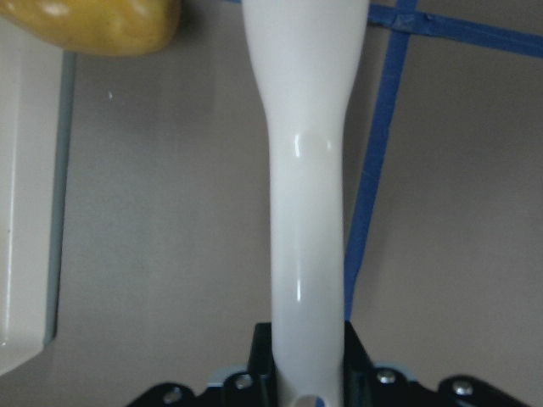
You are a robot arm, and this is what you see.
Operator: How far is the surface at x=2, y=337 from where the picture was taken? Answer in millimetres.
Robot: 198
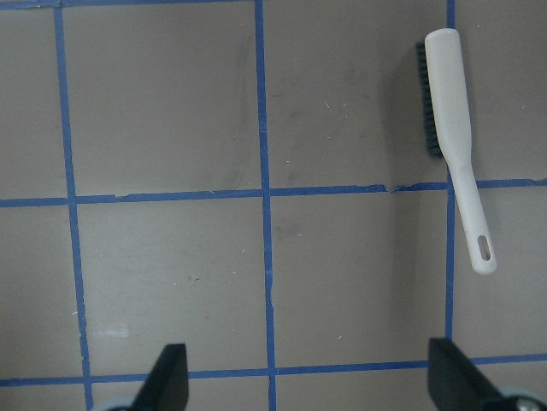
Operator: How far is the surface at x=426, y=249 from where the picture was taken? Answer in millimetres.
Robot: 519
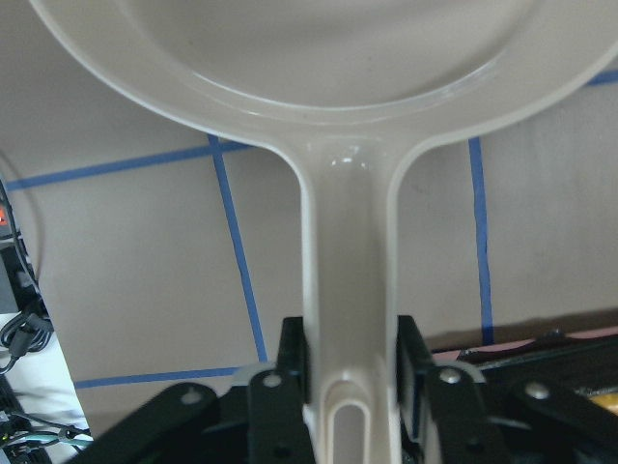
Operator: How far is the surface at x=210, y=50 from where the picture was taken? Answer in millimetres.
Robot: 195
